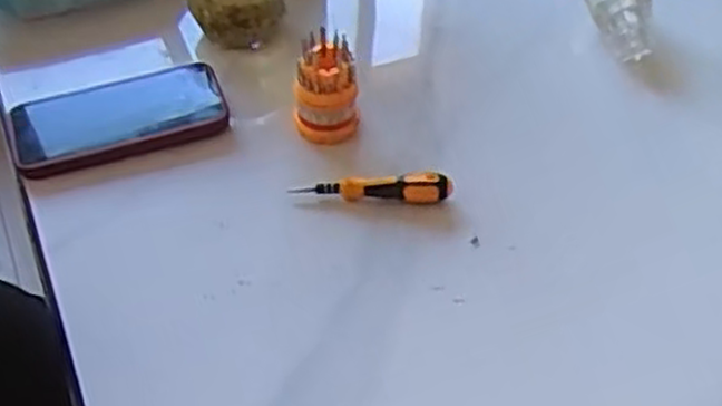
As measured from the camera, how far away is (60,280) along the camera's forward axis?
60.5cm

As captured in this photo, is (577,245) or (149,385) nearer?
(149,385)

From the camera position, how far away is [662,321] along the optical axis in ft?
1.857

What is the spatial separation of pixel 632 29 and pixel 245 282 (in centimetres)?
39.0

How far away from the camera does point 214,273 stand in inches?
23.66

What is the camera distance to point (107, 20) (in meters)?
0.817

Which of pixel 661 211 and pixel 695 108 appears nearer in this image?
pixel 661 211

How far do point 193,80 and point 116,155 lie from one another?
96 mm

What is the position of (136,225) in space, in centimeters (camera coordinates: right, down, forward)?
(-16.1, 1.6, 63.4)

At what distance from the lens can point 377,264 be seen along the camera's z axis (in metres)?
0.605

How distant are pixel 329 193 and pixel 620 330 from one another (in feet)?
0.719

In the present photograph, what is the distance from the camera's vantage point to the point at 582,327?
0.562 metres

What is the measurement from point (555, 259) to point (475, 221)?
0.061 meters

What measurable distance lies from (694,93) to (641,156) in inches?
3.87

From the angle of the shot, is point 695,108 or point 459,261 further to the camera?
point 695,108

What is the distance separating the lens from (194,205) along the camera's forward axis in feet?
2.110

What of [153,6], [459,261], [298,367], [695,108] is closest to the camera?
[298,367]

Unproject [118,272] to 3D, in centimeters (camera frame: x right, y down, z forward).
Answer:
(-16.7, 4.8, 60.7)

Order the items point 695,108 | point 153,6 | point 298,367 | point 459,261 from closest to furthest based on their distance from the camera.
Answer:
1. point 298,367
2. point 459,261
3. point 695,108
4. point 153,6

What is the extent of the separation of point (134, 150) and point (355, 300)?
21.6 cm

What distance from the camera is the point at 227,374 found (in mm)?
549

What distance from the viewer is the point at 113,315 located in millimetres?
584

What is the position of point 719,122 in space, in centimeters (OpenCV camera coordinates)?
(27.8, -6.3, 69.8)
